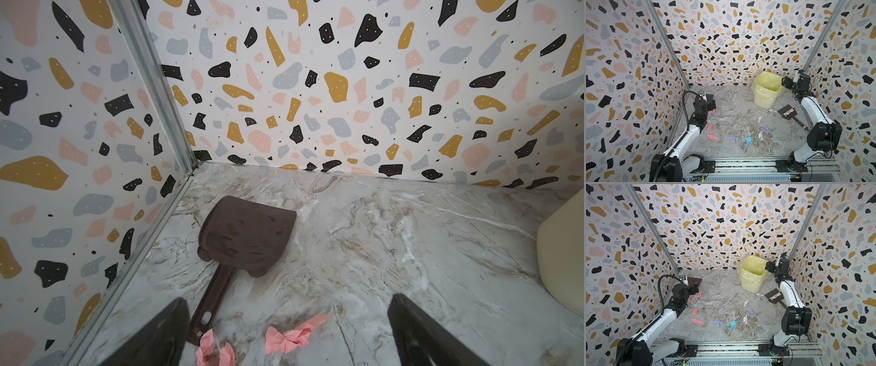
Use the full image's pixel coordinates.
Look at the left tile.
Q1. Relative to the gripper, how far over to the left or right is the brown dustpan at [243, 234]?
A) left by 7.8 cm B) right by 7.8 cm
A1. A) left by 7.8 cm

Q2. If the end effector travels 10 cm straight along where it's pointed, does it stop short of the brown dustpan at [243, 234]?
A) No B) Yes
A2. B) Yes

